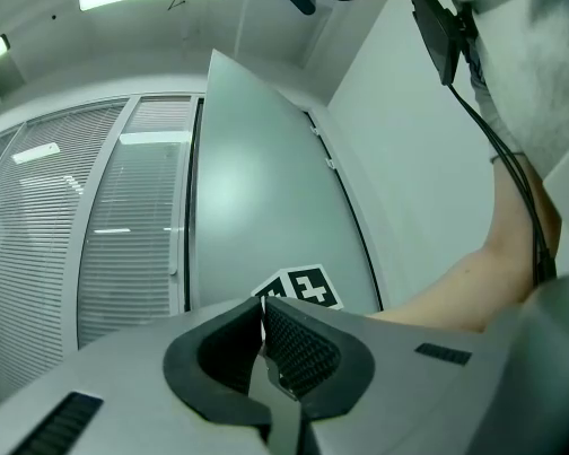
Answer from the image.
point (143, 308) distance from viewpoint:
46.0 cm
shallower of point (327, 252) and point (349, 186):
point (327, 252)
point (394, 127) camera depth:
89.7 cm
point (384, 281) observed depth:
82.9 cm
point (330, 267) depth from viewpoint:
76.3 cm
